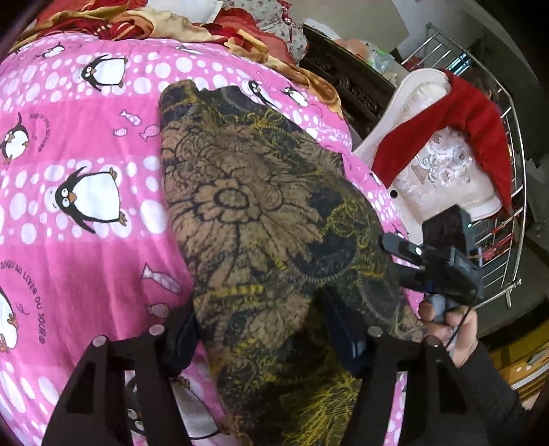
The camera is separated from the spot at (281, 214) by 5 inches.
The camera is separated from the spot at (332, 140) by 12 inches.
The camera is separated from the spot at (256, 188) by 5 inches.
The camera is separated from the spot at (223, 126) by 6 inches.
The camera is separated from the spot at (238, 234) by 4 inches.
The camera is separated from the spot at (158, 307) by 4 inches.
